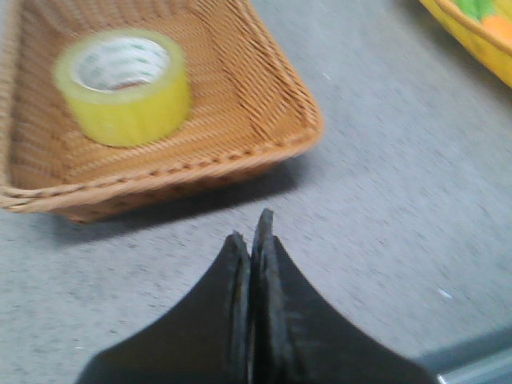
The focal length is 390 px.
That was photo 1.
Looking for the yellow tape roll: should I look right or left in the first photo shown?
left
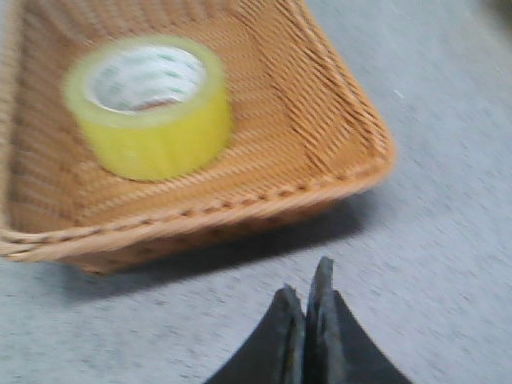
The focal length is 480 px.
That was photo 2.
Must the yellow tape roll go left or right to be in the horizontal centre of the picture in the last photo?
right
